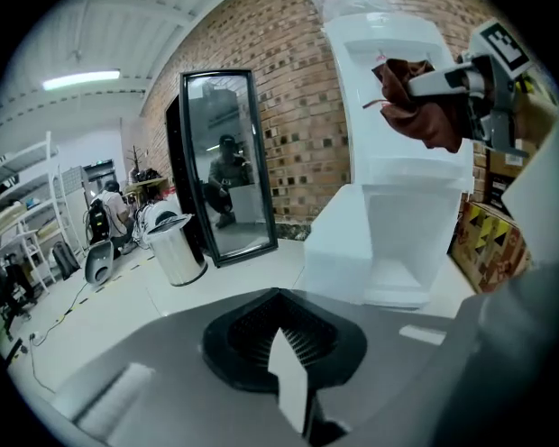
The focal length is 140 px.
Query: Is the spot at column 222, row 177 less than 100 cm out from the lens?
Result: yep
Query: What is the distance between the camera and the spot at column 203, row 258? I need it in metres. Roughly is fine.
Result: 0.72 m
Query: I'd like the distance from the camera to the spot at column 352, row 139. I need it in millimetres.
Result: 239 mm
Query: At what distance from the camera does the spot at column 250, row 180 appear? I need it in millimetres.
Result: 670 mm
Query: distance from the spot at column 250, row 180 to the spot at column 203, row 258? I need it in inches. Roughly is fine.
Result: 21 in
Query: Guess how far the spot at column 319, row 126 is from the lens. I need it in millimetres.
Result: 586 mm
